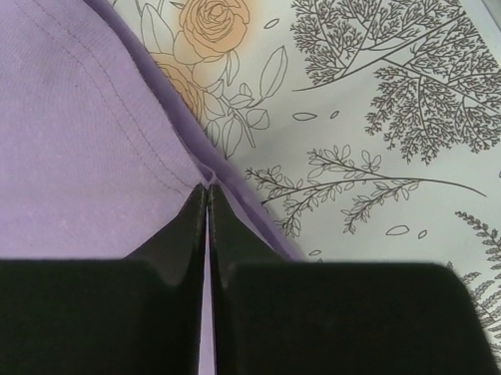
- how much to nudge the hand left or right for the lavender fabric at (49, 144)
- left: 0.071 m
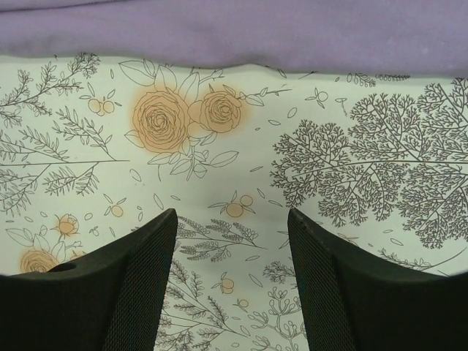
- how much to nudge the hand left or right for the lavender fabric at (404, 36)
- right: 0.094 m
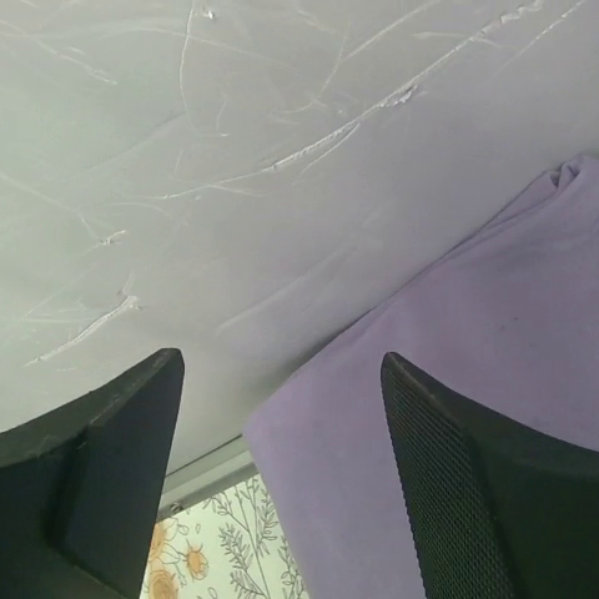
- how much to nudge the hand left or right for the lavender fabric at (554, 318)
- right: 0.114 m
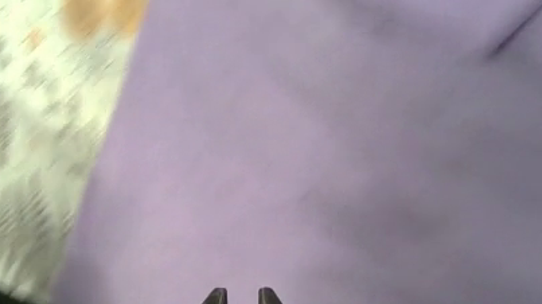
- how much to nudge the hand left or right for the lavender fabric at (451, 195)
- right: 0.072 m
